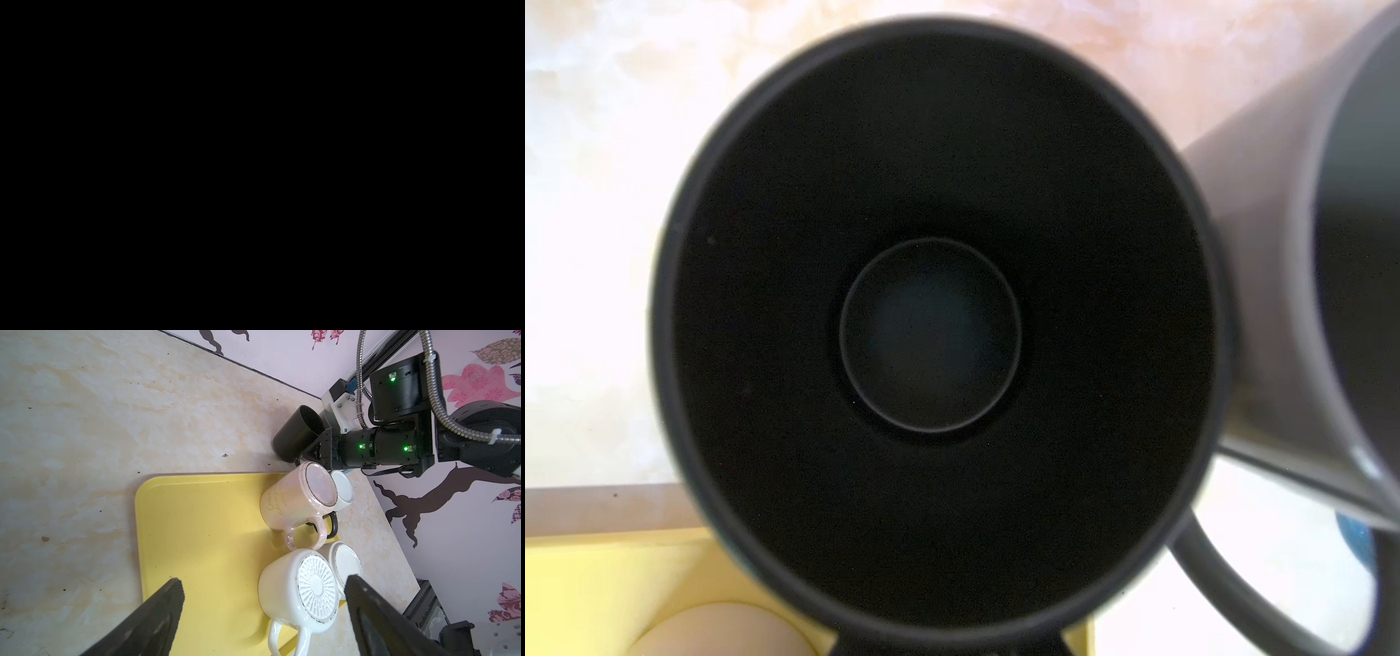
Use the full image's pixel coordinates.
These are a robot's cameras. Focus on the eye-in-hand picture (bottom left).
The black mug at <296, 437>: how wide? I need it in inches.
2.8 in
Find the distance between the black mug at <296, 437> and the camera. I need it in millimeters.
390 mm
